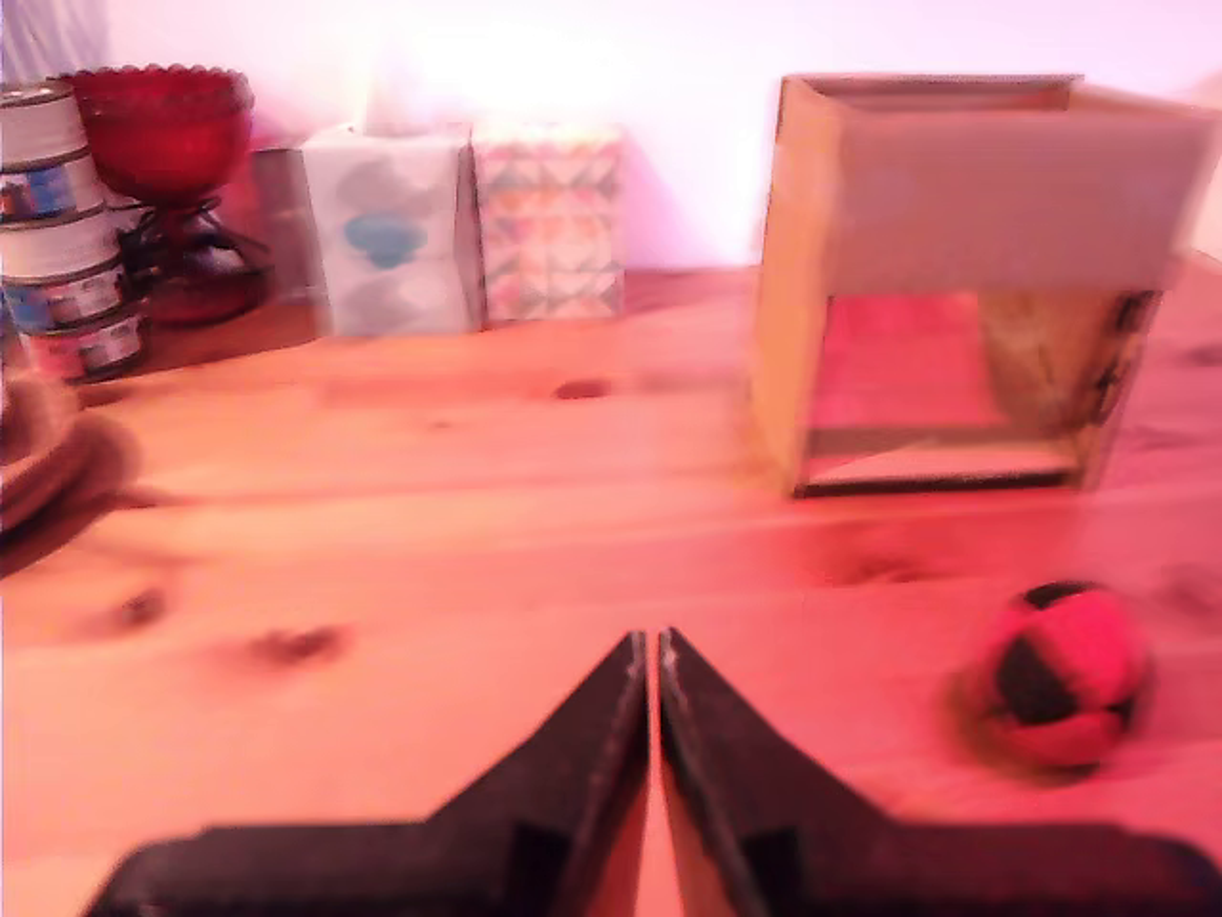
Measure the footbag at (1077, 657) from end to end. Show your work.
Real size ≈ 6.3 cm
Edges: (1016, 755), (1116, 596)
Apparent size = √((1116 - 1016)² + (755 - 596)²) = 188 px
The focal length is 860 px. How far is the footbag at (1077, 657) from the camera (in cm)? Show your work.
Distance from the camera = focal length · real size / apparent size = 860 · 6.3 / 188 = 28.8 cm
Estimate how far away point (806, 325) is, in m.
0.389
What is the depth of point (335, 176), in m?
0.556
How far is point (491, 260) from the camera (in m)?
0.615
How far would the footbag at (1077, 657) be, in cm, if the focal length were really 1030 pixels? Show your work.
Distance from the camera = focal length · real size / apparent size = 1030 · 6.3 / 188 = 34.5 cm
